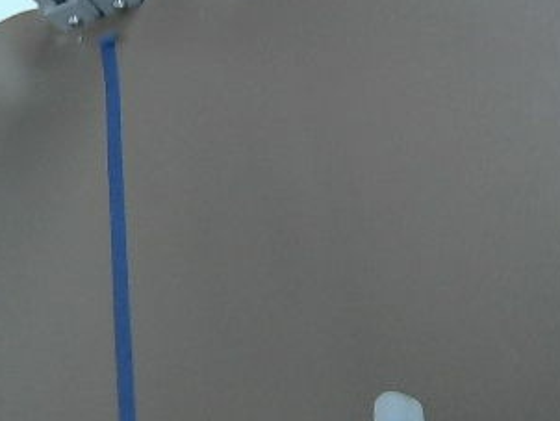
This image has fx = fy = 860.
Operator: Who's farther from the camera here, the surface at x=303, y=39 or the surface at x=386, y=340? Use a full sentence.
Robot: Between the surface at x=303, y=39 and the surface at x=386, y=340, the more distant from the lens is the surface at x=303, y=39.
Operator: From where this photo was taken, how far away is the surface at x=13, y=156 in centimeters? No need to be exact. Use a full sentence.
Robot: The camera sees the surface at x=13, y=156 at a depth of 57 centimetres.
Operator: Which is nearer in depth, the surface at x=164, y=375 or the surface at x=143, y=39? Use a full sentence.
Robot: For the surface at x=164, y=375 versus the surface at x=143, y=39, closer to the camera is the surface at x=164, y=375.
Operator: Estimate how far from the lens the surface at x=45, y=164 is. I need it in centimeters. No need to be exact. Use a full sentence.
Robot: In this image, the depth of the surface at x=45, y=164 is roughly 56 centimetres.
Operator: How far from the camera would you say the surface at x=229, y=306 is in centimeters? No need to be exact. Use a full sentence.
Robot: The surface at x=229, y=306 has a depth from the camera of 47 centimetres.
